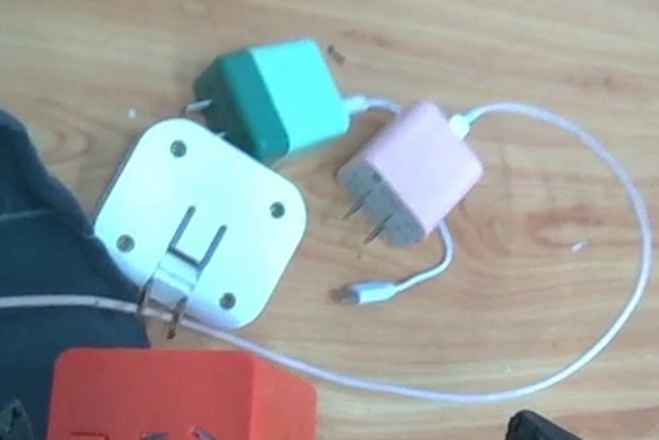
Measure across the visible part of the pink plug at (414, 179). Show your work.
Real span ≈ 4.1 cm
Endpoints: (373, 138), (447, 212)
Span in the image = sqrt((447 - 373)^2 + (212 - 138)^2) = 105 px
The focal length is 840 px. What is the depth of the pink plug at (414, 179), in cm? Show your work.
Depth = focal length * real span / span in the image = 840 * 4.1 / 105 = 32.8 cm
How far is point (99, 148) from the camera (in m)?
0.296
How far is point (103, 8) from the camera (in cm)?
30.8
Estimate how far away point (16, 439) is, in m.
0.142
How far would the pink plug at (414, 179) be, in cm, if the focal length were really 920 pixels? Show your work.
Depth = focal length * real span / span in the image = 920 * 4.1 / 105 = 35.9 cm
